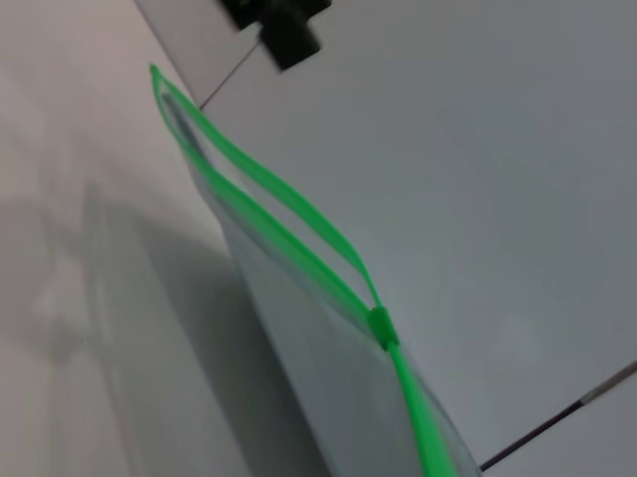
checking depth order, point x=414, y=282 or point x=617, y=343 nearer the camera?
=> point x=617, y=343
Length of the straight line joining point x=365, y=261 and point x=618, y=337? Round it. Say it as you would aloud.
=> twenty centimetres
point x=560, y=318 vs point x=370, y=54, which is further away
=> point x=370, y=54
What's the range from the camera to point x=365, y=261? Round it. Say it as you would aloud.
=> fifty-one centimetres
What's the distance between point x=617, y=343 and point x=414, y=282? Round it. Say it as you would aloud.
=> fifteen centimetres
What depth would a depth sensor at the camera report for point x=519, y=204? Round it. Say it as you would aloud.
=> forty-five centimetres
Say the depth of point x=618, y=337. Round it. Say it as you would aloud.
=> thirty-nine centimetres
